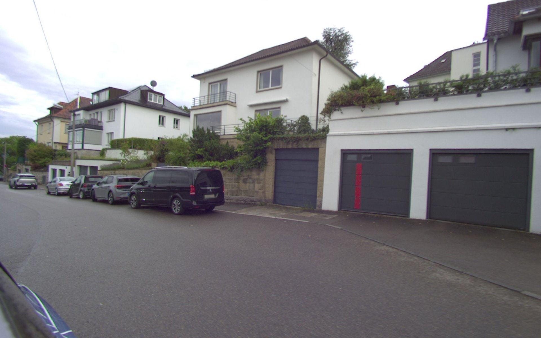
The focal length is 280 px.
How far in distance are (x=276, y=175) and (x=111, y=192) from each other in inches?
346

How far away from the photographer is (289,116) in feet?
67.4

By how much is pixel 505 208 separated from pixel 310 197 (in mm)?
6742

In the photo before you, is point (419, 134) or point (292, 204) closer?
point (419, 134)

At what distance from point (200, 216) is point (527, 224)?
10.6m

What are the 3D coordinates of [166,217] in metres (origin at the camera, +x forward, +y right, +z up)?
(10.64, -3.76, -1.82)

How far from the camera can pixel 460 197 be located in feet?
30.0

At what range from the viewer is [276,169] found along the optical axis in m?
14.0

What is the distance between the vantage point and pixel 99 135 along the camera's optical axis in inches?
1590

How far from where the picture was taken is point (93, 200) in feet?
54.1

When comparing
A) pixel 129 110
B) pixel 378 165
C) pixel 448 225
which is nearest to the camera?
pixel 448 225

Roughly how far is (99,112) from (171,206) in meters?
38.0

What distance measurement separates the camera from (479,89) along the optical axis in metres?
9.28

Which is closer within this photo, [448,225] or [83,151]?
[448,225]

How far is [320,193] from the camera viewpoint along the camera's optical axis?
40.1 ft

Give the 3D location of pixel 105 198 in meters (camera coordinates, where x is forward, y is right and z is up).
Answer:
(15.18, -8.69, -1.58)

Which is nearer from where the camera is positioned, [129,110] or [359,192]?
[359,192]

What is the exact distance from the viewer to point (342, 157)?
1168 centimetres

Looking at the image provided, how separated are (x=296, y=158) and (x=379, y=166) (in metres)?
3.88

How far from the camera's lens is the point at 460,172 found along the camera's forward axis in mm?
9223

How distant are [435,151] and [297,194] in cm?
585

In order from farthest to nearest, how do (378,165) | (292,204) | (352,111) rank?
(292,204) → (352,111) → (378,165)

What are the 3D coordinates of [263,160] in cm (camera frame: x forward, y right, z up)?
(1415, -13, 37)
